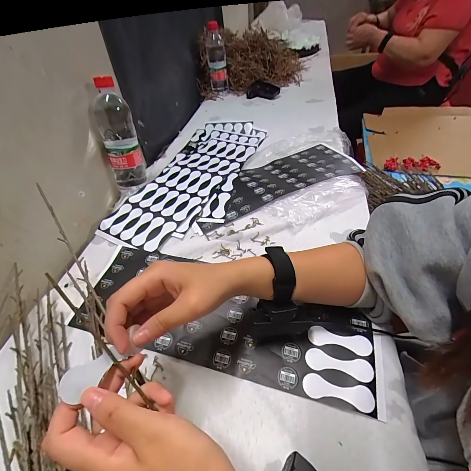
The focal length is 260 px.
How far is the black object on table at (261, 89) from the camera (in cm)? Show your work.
Edge pixels: (247, 89), (280, 90)
Actual span ≈ 12.4 cm
Apparent span = √((280 - 247)² + (90 - 89)²) = 33 px
Distance = focal length · actual span / apparent span = 260 · 12.4 / 33 = 97.7 cm
